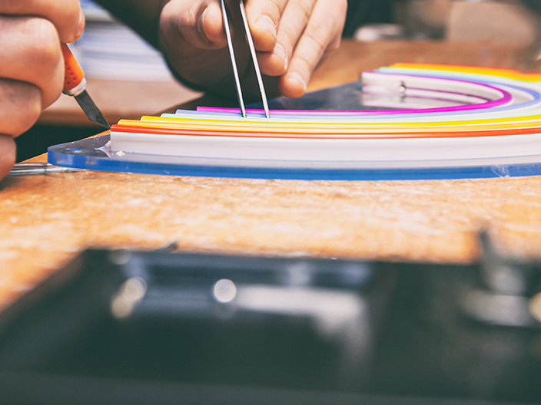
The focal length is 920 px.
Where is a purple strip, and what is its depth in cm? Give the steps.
Location: (383, 112)
Opposite edges: (196, 110), (512, 98)
Size in pixels = sqrt((512 - 196)^2 + (110 - 98)^2) = 316 px
Physical size ≈ 15.8 cm
Depth = focal length * physical size / size in pixels = 920 * 15.8 / 316 = 46.0 cm
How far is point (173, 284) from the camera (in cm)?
29.3
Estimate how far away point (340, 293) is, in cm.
28.5
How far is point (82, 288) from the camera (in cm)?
28.7
